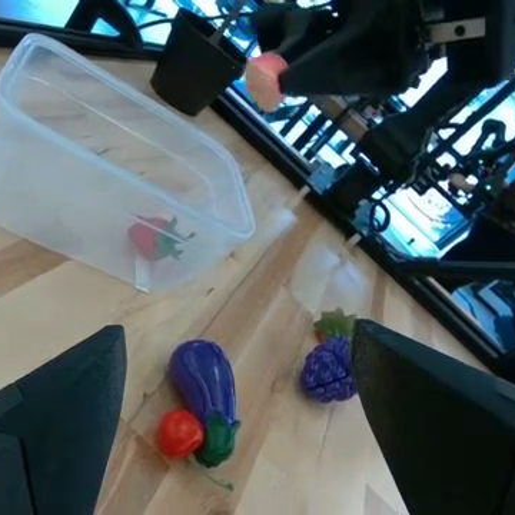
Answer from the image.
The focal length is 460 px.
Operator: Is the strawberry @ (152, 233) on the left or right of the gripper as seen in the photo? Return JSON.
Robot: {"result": "left"}
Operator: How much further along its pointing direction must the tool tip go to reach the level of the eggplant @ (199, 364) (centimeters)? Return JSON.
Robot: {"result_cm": 14.6}
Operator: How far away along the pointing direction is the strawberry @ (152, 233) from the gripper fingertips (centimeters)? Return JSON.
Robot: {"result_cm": 17.6}
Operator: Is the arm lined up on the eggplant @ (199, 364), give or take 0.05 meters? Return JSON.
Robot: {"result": false}
